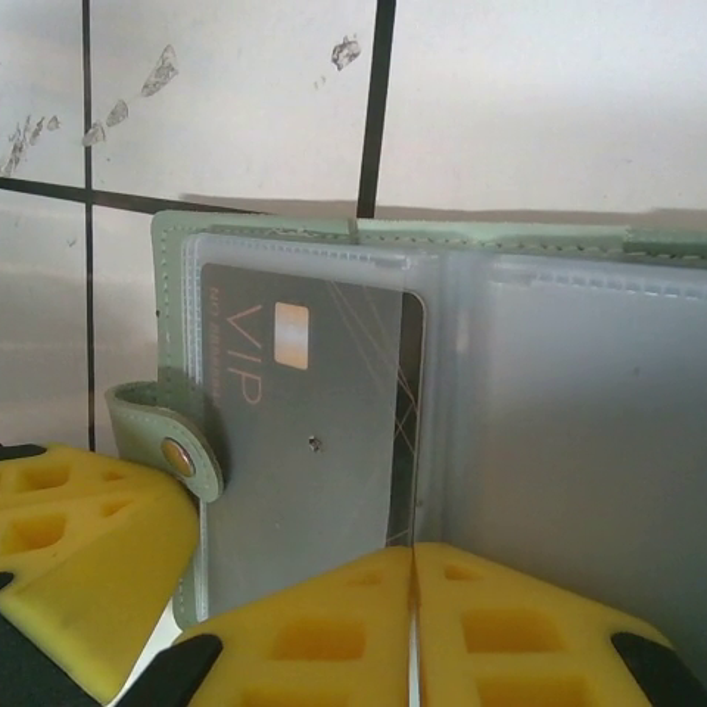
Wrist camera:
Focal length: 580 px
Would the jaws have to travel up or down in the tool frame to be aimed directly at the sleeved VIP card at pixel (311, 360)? up
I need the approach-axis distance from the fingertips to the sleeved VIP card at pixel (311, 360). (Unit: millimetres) 21 mm
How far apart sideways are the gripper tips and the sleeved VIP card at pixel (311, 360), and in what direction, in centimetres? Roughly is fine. left 2 cm
